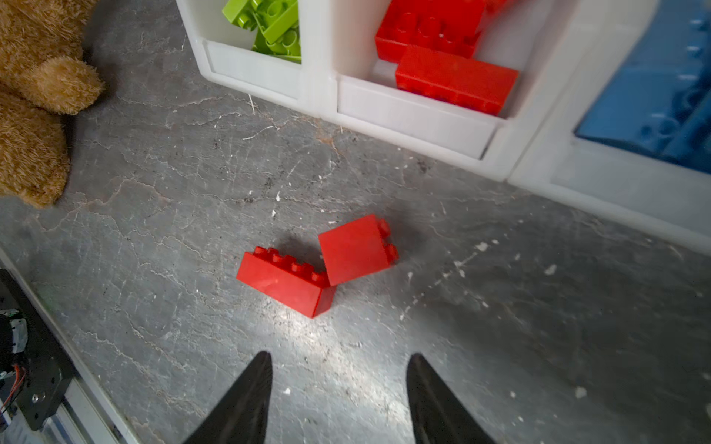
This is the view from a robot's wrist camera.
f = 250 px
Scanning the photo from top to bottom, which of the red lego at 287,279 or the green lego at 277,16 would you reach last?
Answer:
the red lego
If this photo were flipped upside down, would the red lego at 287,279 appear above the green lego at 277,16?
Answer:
yes
